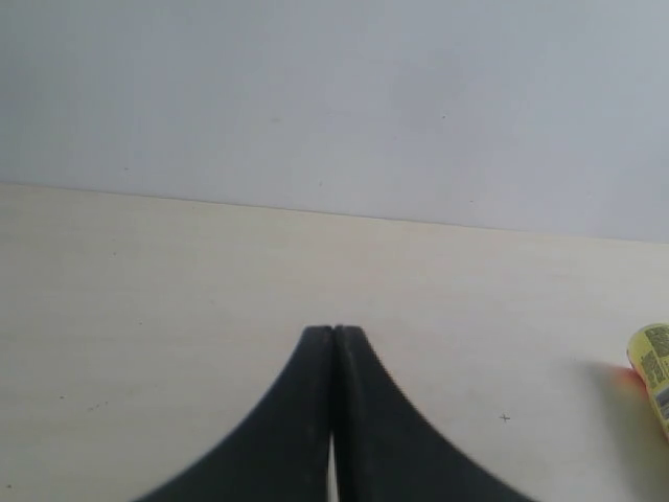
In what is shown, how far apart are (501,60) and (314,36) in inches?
10.04

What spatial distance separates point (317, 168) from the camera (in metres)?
0.708

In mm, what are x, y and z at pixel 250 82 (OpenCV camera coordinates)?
(-100, -178, 628)

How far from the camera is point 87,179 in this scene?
2.124ft

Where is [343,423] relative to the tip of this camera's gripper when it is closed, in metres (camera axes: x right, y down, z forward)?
(0.000, 0.002, -0.030)

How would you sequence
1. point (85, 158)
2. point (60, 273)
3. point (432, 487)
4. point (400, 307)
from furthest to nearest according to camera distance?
1. point (85, 158)
2. point (400, 307)
3. point (60, 273)
4. point (432, 487)

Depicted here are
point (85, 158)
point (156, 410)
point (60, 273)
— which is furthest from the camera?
point (85, 158)

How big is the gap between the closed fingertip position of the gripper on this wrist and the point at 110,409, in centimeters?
30.4

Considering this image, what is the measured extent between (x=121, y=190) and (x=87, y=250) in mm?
149

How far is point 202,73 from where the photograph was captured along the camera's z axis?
611 millimetres

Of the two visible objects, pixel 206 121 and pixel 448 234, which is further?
pixel 448 234

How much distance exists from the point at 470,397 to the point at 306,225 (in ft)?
1.082

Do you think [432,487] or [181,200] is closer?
[432,487]

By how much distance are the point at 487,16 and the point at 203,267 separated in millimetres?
465

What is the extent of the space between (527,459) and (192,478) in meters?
0.408

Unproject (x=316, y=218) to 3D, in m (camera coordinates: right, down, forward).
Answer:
(-0.023, -0.014, 0.728)

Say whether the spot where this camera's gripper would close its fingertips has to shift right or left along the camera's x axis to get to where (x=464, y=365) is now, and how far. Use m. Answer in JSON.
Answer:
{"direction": "right", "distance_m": 0.124}

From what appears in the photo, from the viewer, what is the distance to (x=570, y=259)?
791 mm

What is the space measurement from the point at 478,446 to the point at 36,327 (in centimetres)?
36.3

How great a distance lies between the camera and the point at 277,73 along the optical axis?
2.067 feet

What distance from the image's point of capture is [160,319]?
459mm

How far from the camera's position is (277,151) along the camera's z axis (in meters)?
0.682

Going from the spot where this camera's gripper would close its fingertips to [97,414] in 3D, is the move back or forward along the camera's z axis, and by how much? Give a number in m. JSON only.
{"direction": "forward", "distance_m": 0.237}

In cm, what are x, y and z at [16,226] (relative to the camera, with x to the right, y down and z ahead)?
(-33.2, -0.2, 54.5)

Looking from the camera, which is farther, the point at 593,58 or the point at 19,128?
the point at 593,58

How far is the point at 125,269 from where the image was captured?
51.7 centimetres

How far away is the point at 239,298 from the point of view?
512mm
